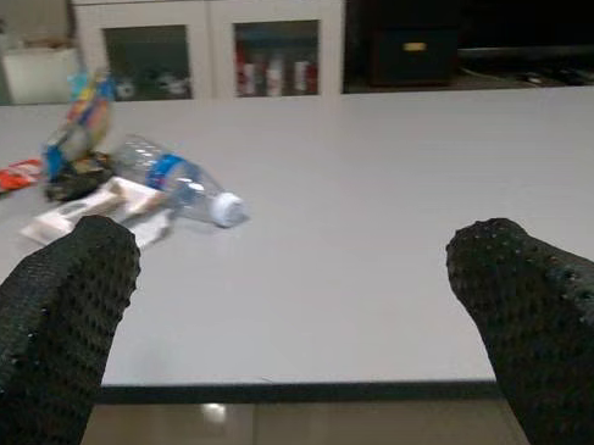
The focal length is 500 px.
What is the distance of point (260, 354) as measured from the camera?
304 millimetres

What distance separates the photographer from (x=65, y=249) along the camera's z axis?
8.1cm

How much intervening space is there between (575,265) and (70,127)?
1.570ft

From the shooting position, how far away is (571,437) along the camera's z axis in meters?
0.075

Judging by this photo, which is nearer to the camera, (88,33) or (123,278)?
(123,278)

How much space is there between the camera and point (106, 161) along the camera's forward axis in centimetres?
51.2

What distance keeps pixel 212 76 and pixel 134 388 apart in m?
1.099

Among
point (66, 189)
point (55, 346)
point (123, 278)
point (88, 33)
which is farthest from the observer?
point (88, 33)

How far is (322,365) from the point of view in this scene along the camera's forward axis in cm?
29.9

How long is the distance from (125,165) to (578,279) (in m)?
0.450

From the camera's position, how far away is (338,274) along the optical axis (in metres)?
0.380

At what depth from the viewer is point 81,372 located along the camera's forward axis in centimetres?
7.5

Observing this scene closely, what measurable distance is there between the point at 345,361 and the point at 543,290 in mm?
232

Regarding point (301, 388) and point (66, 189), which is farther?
point (66, 189)

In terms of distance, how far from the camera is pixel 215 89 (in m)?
1.280

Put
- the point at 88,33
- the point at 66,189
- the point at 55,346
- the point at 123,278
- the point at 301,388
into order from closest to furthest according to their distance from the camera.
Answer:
the point at 55,346 < the point at 123,278 < the point at 301,388 < the point at 66,189 < the point at 88,33

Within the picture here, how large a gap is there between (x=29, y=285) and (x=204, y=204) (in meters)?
0.377

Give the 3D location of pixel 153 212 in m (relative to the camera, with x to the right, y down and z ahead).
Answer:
(-0.136, -0.009, 0.458)

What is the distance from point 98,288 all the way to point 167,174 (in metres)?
0.390

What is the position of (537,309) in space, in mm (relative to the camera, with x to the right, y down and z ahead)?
(38, 14, 81)

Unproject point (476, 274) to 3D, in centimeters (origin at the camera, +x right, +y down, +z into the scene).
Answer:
(3.5, 1.0, 9.9)

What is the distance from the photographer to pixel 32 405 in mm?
62

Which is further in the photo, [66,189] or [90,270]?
[66,189]
